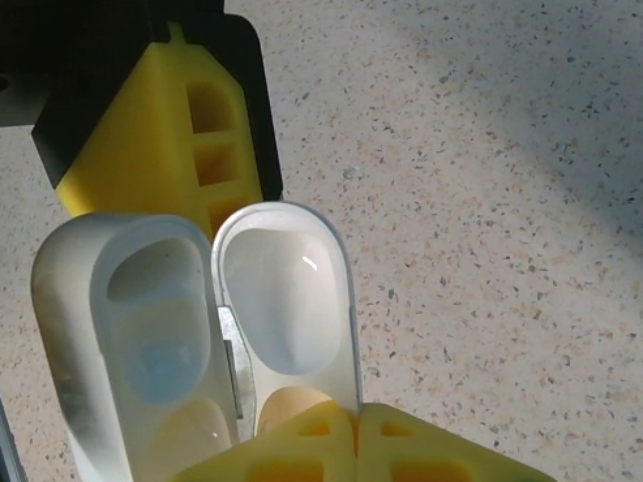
Which sits in front relative to the camera, the lid @ (283, 301) or the spot at pixel (618, 384)?
Answer: Looking at the lid @ (283, 301) and the spot at pixel (618, 384), what sits nearer the lens is the lid @ (283, 301).
Which one is farther, camera-wise: the spot at pixel (269, 181) or the spot at pixel (518, 59)?
Answer: Of the spot at pixel (269, 181) and the spot at pixel (518, 59), the one sitting further away is the spot at pixel (518, 59).
Distance, the spot at pixel (120, 404) to the lid @ (283, 301)? Roughly is fine.
Answer: The Euclidean distance from the spot at pixel (120, 404) to the lid @ (283, 301) measures 31 millimetres.
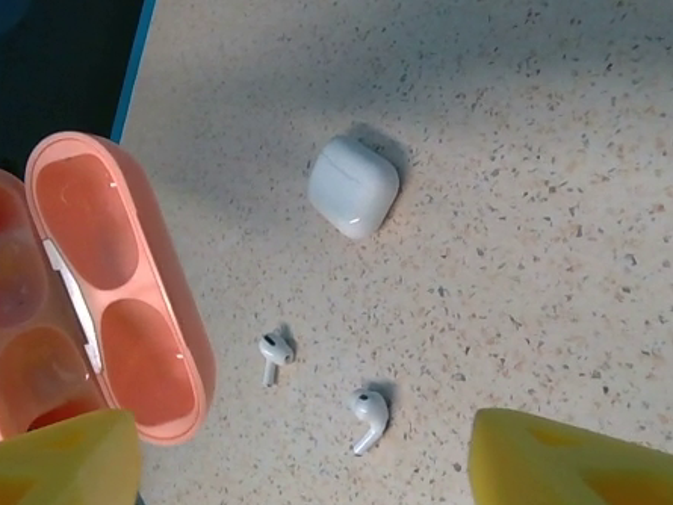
Which sits in front relative to the camera, the open case @ (52, 294) or the closed white charging case @ (353, 186)?
Answer: Looking at the open case @ (52, 294) and the closed white charging case @ (353, 186), what sits nearer the lens is the open case.
Which one is farther, camera-wise: the spot at pixel (415, 280) or the spot at pixel (269, 223)?
Answer: Of the spot at pixel (415, 280) and the spot at pixel (269, 223), the one sitting further away is the spot at pixel (269, 223).
Distance, the spot at pixel (415, 280) to the spot at pixel (557, 29)? Roughly is fine.
Answer: The Euclidean distance from the spot at pixel (415, 280) to the spot at pixel (557, 29) measures 126 millimetres.
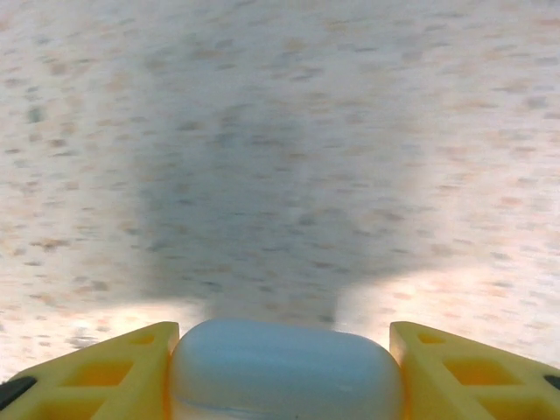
Which sits in front relative to the camera, the spot at pixel (360, 398) or the spot at pixel (454, 30)?
Answer: Looking at the spot at pixel (360, 398) and the spot at pixel (454, 30), what sits nearer the lens is the spot at pixel (360, 398).
Which one is farther, camera-wise: the spot at pixel (51, 156) or the spot at pixel (444, 402)?
Answer: Of the spot at pixel (51, 156) and the spot at pixel (444, 402), the one sitting further away is the spot at pixel (51, 156).
Distance, the spot at pixel (51, 156) to the spot at pixel (444, 402)? Roughly is fine.
Answer: The Euclidean distance from the spot at pixel (51, 156) to the spot at pixel (444, 402) measures 117 millimetres.
